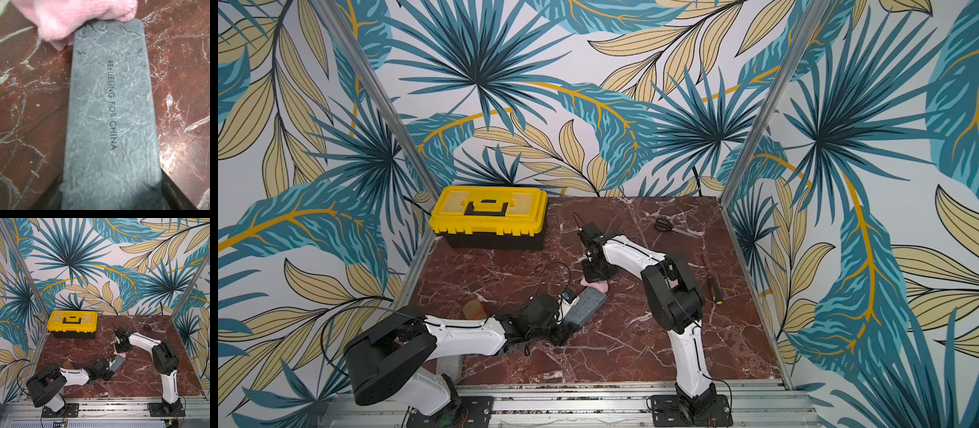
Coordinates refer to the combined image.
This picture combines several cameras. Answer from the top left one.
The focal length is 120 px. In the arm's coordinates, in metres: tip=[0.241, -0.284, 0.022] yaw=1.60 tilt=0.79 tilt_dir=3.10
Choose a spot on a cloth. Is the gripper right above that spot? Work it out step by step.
Cloth: pixel (71, 16)
Going straight down, the gripper lands at: (112, 170)
Error right in the picture ≈ -0.038 m
Error up in the picture ≈ 0.116 m
Picture right, in the arm's axes = (cos(yaw), sin(yaw)) = (cos(1.60), sin(1.60)) = (-0.029, 1.000)
Picture up, in the arm's axes = (-sin(yaw), cos(yaw)) = (-1.000, -0.029)
Move = error right · picture right + error up · picture up = -0.038 · (-0.029, 1.000) + 0.116 · (-1.000, -0.029) = (-0.115, -0.041) m
Goal = tip + move = (0.241, -0.284) + (-0.115, -0.041) = (0.126, -0.325) m
Distance to move = √((-0.115)² + (-0.041)²) = 0.122 m
Lined up (within 0.02 m)? 0.122 ≥ 0.02, so no
